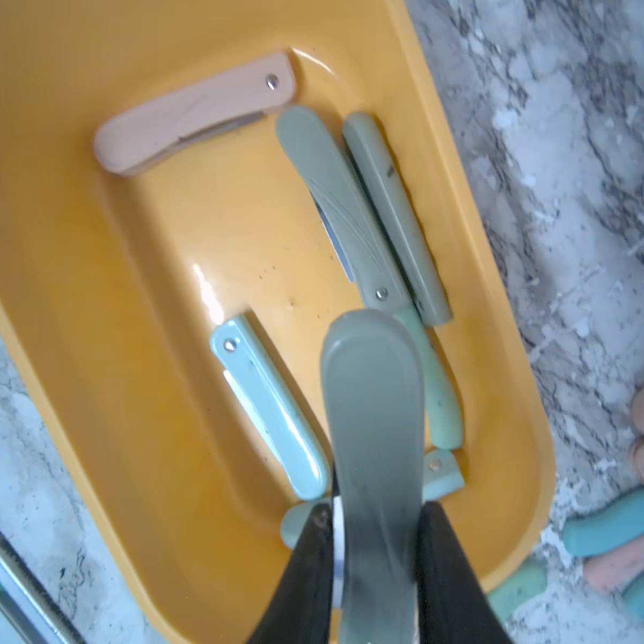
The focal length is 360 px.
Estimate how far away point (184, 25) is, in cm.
14.9
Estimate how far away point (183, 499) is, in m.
0.158
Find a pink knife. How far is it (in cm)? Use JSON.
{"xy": [194, 111], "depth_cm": 16.9}
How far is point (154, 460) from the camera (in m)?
0.152
